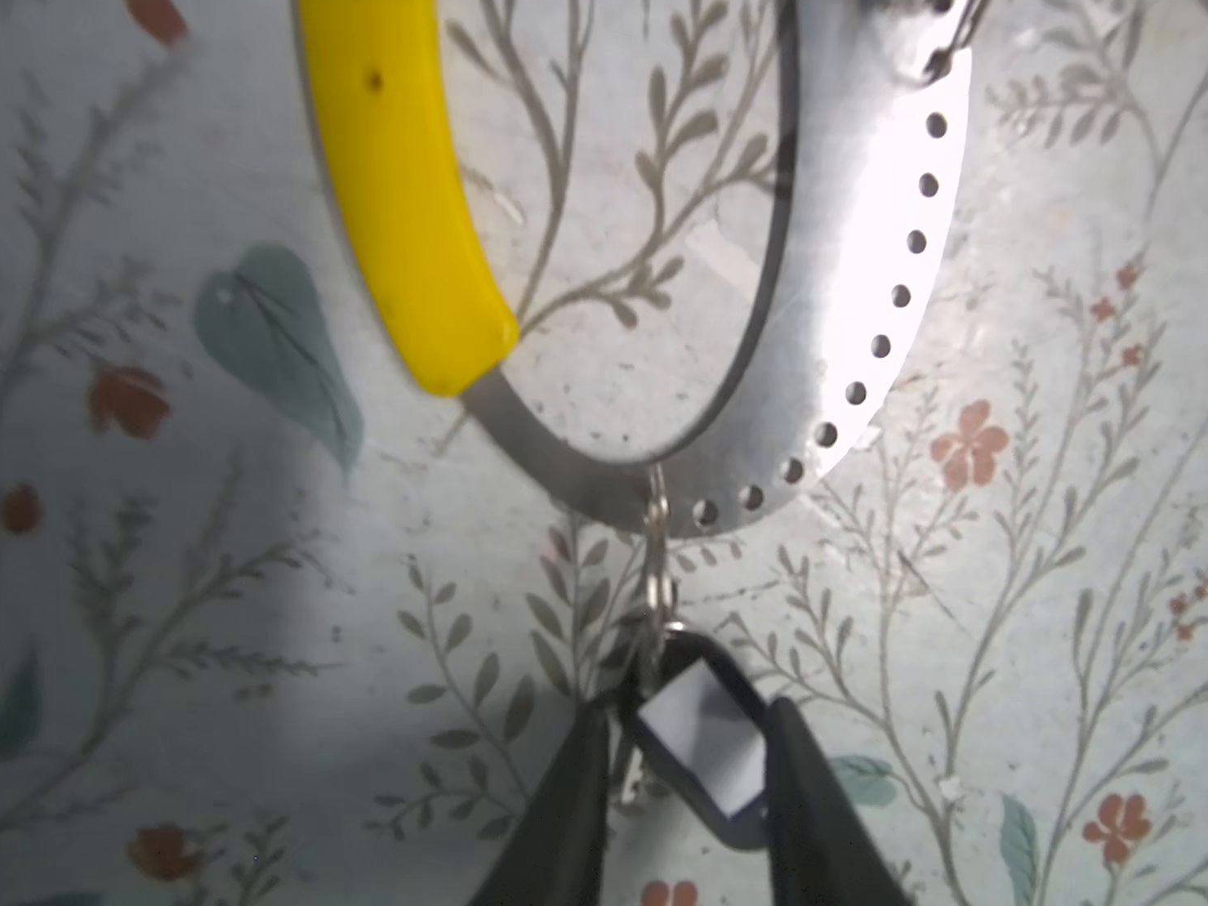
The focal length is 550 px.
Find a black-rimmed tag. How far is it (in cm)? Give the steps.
Pixel: (692, 727)
Opposite edges: (661, 780), (764, 703)
Span in the image = √((764 − 661)² + (780 − 703)²) = 129 px
True span ≈ 2.3 cm
Depth = focal length × true span / span in the image = 550 × 2.3 / 129 = 9.8 cm
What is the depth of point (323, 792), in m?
0.100
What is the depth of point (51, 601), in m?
0.090
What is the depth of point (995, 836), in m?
0.114
